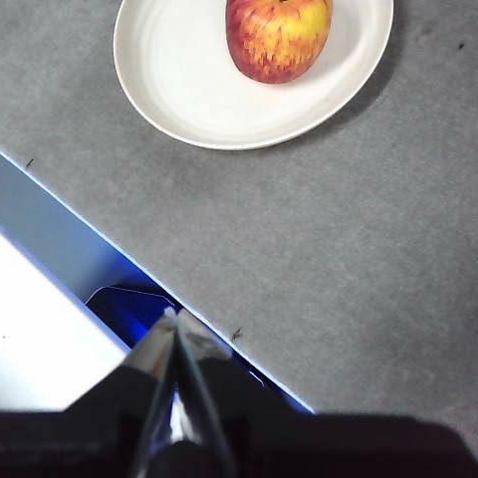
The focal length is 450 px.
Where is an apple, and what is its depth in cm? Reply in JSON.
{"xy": [279, 34], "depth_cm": 27.3}
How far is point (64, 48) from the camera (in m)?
0.397
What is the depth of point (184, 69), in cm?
35.6
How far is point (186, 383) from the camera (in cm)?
10.5
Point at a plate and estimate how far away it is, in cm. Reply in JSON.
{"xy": [189, 81], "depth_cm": 35.2}
